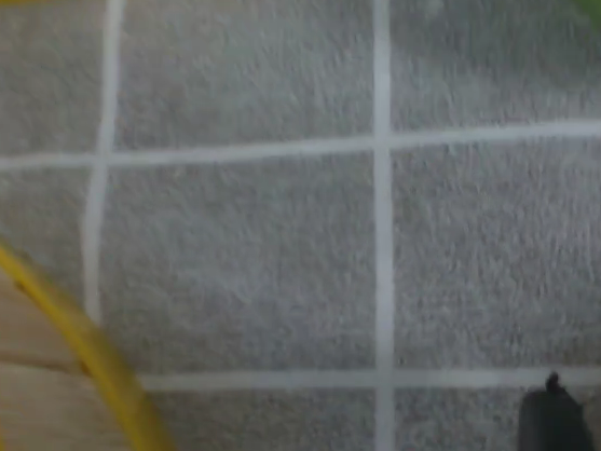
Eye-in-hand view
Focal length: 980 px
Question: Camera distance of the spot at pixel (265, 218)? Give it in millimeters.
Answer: Approximately 160 millimeters.

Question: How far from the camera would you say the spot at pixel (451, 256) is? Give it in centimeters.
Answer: Around 15.2 centimeters.

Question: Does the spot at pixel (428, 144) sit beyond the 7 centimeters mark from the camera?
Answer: yes

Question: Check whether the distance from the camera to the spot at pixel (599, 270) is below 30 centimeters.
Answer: yes

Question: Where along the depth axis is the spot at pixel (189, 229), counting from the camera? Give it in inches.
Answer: I'd estimate 6.4 inches.

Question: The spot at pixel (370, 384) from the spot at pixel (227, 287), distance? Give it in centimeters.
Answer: It's about 2.8 centimeters.

